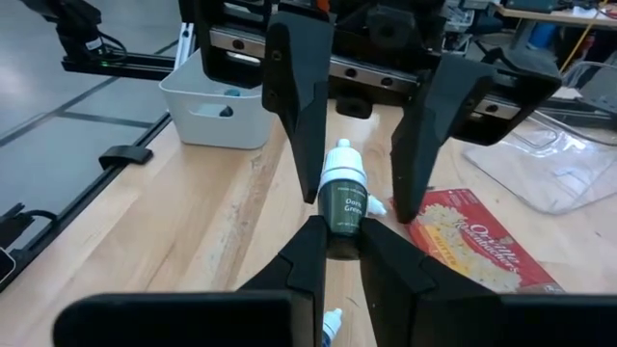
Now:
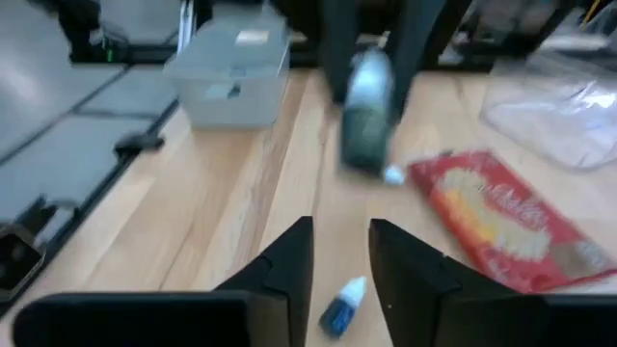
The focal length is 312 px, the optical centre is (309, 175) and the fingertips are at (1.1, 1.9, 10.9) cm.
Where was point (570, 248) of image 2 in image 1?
[536, 289]
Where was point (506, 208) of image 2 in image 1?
[481, 248]
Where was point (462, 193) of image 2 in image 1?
[441, 228]
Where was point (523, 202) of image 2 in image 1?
[497, 243]
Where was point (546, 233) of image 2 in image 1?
[516, 275]
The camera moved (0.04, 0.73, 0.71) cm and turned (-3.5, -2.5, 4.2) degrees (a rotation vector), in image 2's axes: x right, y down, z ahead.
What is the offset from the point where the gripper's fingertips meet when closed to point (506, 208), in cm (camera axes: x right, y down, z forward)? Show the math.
Match in image 1: (481, 248)
Lens distortion: small
Corrected for the turn = (481, 248) rotated by (3.5, 2.5, -4.2) degrees = (501, 216)
Parallax in y = 216 - 208 = 8 px, too small to triangulate
Estimated depth ≈ 28.4 cm
Right of the camera ≈ 18.1 cm
Down from the camera ≈ 3.0 cm
From the fingertips = (right, down, depth) - fingertips = (18.1, 3.0, 28.4) - (1.1, 1.9, 10.9) = (17.0, 1.1, 17.5) cm
Would closing now pinch that exact spot? no
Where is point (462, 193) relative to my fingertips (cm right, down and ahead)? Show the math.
Match in image 1: (441, 228)
Lens distortion: small
Corrected for the turn = (441, 228) rotated by (3.5, 2.5, -4.2) degrees = (459, 199)
Parallax in y = 199 - 193 = 6 px, too small to triangulate
Estimated depth ≈ 30.1 cm
Right of the camera = (x - centre x) × depth / focal length = (462 - 309) × 30.1 / 312 = 14.8 cm
Down from the camera = (y - centre y) × depth / focal length = (193 - 175) × 30.1 / 312 = 1.7 cm
From the fingertips = (right, down, depth) - fingertips = (14.8, 1.7, 30.1) - (1.1, 1.9, 10.9) = (13.7, -0.2, 19.2) cm
Would closing now pinch that exact spot? no
